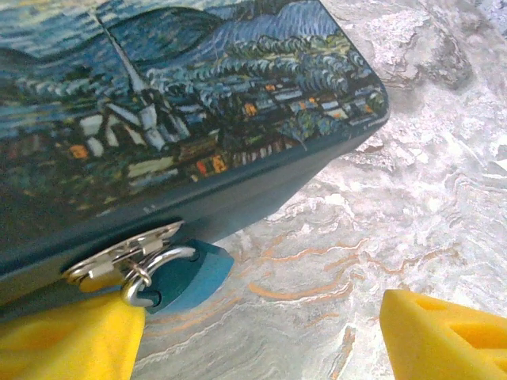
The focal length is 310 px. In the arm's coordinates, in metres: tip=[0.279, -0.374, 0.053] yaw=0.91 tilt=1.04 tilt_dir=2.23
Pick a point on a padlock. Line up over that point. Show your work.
Padlock: pixel (186, 275)
Going straight down, the gripper lands at: (227, 322)
Gap right in the picture: about -0.024 m
Gap up in the picture: about 0.007 m
Picture right, in the arm's axes = (cos(yaw), sin(yaw)) = (cos(0.91), sin(0.91)) = (0.614, 0.790)
Picture up, in the arm's axes = (-sin(yaw), cos(yaw)) = (-0.790, 0.614)
Move = gap right * picture right + gap up * picture up = -0.024 * (0.614, 0.790) + 0.007 * (-0.790, 0.614) = (-0.020, -0.015) m
Goal = tip + move = (0.279, -0.374) + (-0.020, -0.015) = (0.259, -0.389) m
Length of the move = sqrt((-0.020)^2 + (-0.015)^2) = 0.025 m
Lined up to begin with (within 0.02 m)? 0.025 >= 0.02, so no
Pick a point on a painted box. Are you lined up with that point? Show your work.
Painted box: pixel (197, 119)
Going straight down, the gripper lands at: (227, 322)
Gap right in the picture: about -0.032 m
Gap up in the picture: about 0.028 m
Picture right, in the arm's axes = (cos(yaw), sin(yaw)) = (cos(0.91), sin(0.91)) = (0.614, 0.790)
Picture up, in the arm's axes = (-sin(yaw), cos(yaw)) = (-0.790, 0.614)
Move = gap right * picture right + gap up * picture up = -0.032 * (0.614, 0.790) + 0.028 * (-0.790, 0.614) = (-0.042, -0.008) m
Goal = tip + move = (0.279, -0.374) + (-0.042, -0.008) = (0.237, -0.382) m
Length of the move = sqrt((-0.042)^2 + (-0.008)^2) = 0.043 m
Lined up (within 0.02 m)? 0.043 >= 0.02, so no
